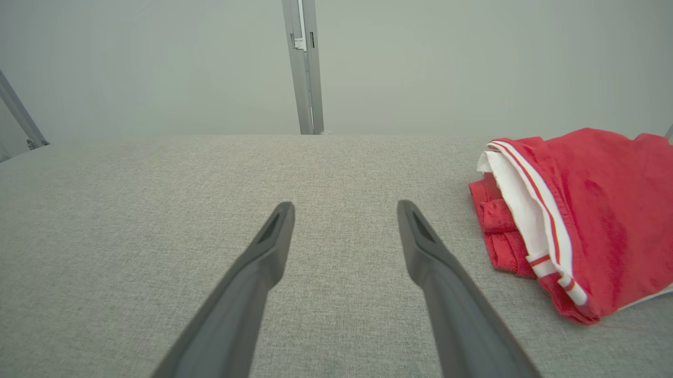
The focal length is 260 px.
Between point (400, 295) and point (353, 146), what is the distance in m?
0.24

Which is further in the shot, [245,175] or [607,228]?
[245,175]

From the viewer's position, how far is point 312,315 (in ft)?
0.61

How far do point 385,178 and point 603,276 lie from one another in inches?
7.93

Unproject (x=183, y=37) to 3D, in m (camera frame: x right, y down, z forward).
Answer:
(-0.362, -0.361, 0.597)

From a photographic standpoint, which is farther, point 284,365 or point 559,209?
point 559,209

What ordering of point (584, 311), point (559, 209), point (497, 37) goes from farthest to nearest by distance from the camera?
point (497, 37)
point (559, 209)
point (584, 311)

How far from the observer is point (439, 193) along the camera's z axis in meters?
0.28

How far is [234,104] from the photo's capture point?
2.254 ft

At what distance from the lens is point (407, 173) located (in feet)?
1.04

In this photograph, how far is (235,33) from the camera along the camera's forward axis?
58.5 cm

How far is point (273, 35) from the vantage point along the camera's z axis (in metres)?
0.58

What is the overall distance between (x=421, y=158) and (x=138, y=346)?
339 mm

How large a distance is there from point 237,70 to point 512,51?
63.3 cm

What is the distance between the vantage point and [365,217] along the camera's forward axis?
256mm

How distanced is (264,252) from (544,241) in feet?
0.70

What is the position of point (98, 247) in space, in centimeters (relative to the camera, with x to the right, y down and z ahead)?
(-23.2, 5.7, 24.4)

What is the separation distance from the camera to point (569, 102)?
23.39 inches

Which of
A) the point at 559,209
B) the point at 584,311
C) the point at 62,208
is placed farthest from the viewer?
the point at 62,208

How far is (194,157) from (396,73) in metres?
0.47

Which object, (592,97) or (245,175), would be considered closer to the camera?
(245,175)

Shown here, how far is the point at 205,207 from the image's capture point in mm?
283

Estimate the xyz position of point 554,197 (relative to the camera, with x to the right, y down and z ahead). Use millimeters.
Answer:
(174, 7, 201)
